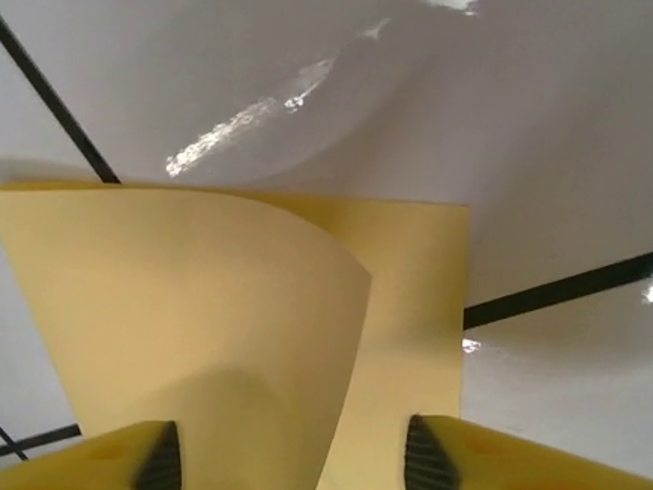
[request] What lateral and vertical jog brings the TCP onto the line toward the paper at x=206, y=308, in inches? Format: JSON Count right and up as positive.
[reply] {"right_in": -0.7, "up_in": 0.2}
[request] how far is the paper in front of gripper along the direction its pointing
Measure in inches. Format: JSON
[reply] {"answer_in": 1.3}
